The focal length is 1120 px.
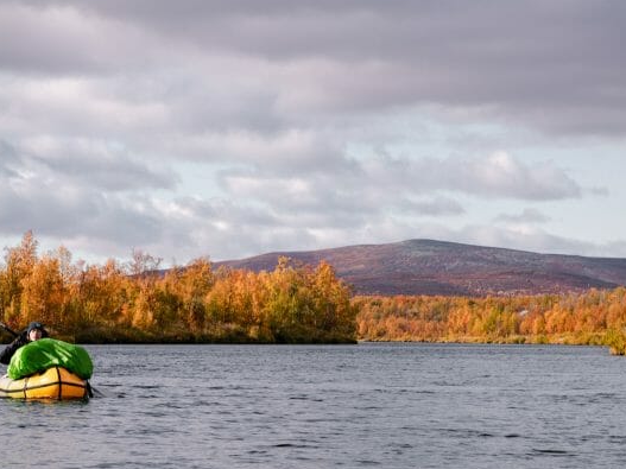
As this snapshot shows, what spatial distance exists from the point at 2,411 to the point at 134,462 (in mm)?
18152

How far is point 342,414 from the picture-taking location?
4279cm

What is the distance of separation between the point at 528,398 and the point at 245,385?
729 inches

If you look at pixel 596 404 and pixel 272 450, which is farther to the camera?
pixel 596 404

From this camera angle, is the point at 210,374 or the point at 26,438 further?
the point at 210,374

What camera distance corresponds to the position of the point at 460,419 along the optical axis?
1599 inches

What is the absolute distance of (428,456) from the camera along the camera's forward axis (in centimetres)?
2824

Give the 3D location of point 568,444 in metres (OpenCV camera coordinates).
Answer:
(7.18, 5.92, 31.31)

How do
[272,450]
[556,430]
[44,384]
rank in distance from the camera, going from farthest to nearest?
1. [44,384]
2. [556,430]
3. [272,450]

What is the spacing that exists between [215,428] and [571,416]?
1416cm

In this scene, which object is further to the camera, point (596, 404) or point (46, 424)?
point (596, 404)

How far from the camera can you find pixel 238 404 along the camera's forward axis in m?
48.3

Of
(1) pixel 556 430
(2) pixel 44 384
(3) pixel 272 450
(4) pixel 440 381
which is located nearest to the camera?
(3) pixel 272 450

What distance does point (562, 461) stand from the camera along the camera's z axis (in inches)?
1071

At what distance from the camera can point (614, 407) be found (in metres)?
45.5

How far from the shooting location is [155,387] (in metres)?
61.1

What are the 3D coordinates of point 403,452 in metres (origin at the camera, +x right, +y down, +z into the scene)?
(2.36, 5.72, 29.10)

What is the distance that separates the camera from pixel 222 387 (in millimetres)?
62383

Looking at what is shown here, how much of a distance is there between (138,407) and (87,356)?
14.7ft

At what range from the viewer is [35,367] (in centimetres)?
4732

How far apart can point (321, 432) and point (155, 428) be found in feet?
18.2

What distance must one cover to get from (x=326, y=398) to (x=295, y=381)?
57.2ft

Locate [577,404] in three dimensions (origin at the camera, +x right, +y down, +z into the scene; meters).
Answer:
(11.56, 7.42, 48.67)
